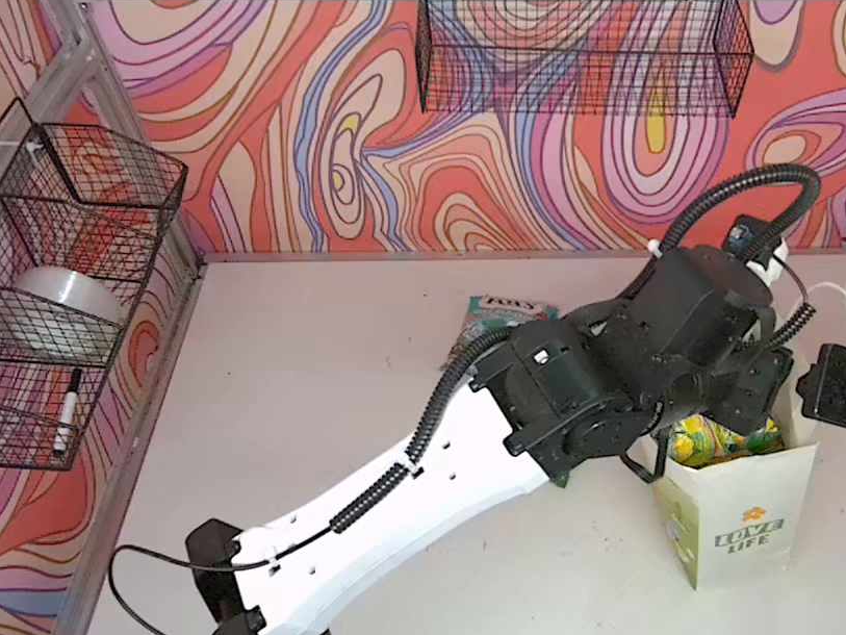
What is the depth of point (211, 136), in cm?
110.4
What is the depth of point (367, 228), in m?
1.231
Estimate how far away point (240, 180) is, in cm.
115.1
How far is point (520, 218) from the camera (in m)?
1.233
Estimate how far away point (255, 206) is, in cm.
120.0
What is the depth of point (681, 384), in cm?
48.6
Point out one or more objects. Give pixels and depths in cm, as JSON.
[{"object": "silver tape roll", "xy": [72, 293], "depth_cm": 74.8}]
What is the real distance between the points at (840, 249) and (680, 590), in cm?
69.7
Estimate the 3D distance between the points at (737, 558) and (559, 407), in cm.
49.9
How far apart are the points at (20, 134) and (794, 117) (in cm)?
97.5
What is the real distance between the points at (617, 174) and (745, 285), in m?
0.764
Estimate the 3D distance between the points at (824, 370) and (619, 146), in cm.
58.4
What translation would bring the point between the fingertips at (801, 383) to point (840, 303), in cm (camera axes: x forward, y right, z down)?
-6.3, 1.2, -7.8
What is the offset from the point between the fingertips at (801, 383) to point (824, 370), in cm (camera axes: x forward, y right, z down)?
-10.8, -2.0, -1.9
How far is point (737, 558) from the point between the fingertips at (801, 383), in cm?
20.7
